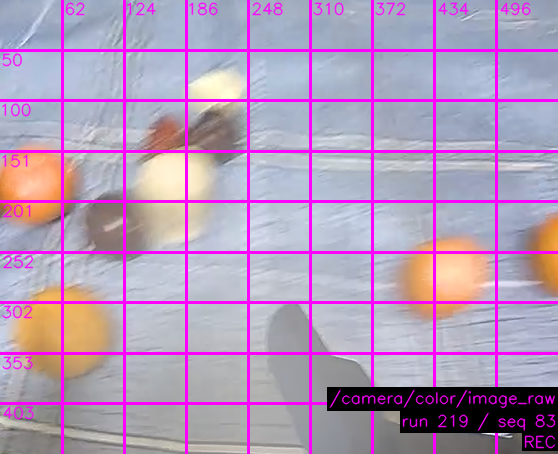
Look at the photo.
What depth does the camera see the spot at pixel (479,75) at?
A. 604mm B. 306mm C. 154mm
B.
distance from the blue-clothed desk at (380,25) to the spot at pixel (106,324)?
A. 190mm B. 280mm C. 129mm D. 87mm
B.
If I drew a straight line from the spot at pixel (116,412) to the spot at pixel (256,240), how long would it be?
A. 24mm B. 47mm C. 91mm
C.
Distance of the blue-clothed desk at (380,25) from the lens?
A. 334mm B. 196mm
A.
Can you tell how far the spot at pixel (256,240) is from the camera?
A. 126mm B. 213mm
B.
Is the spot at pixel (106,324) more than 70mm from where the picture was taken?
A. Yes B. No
A.
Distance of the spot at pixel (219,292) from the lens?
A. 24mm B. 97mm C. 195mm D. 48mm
C.
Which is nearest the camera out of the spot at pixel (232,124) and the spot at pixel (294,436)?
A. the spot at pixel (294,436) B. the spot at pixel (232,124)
A.
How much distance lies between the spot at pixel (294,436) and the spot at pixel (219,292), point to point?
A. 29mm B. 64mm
B.
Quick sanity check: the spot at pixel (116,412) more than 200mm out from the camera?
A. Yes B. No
B.
